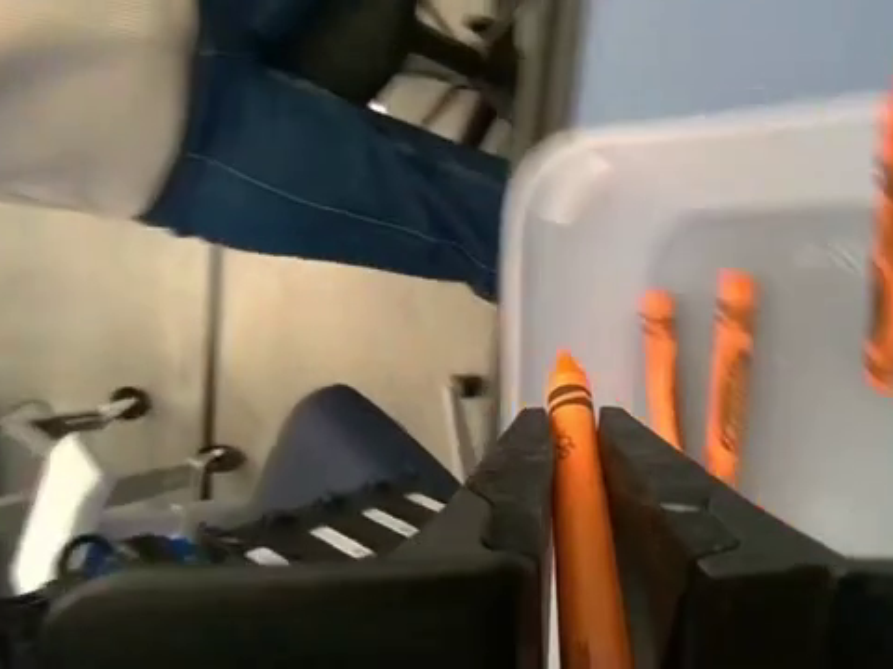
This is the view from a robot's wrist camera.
**how far from the orange crayon near <572, 502> are the gripper tips right now
Reply in plain English.**
The gap from the gripper tips to the orange crayon near <572, 502> is around 2.5 cm.

